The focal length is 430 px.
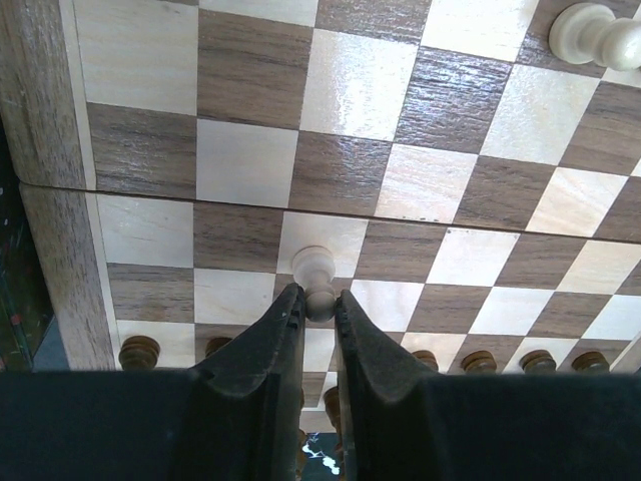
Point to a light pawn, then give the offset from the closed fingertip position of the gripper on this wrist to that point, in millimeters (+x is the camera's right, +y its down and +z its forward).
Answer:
(313, 269), offset (-2, -9, 4)

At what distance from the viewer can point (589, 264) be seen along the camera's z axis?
0.592ft

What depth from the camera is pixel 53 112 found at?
0.124m

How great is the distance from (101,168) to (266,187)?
52 mm

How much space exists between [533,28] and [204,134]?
0.101 meters

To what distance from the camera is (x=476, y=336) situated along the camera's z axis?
201mm

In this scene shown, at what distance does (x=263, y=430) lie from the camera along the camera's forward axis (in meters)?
0.052

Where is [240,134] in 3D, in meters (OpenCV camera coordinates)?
(-0.024, -0.032, 0.133)

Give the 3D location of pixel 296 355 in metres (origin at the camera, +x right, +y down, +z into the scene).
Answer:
(-0.006, 0.027, 0.103)

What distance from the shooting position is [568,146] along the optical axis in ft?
0.480

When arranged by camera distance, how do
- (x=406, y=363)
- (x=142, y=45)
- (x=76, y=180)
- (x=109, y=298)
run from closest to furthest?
(x=406, y=363) → (x=142, y=45) → (x=76, y=180) → (x=109, y=298)

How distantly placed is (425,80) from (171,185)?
3.38 inches

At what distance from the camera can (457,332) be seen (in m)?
0.198

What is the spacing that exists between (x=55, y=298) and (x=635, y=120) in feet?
0.710

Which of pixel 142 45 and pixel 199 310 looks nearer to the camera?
pixel 142 45

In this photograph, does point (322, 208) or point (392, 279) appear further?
point (392, 279)

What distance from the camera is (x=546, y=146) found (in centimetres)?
14.6

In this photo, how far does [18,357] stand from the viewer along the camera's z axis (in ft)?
0.490
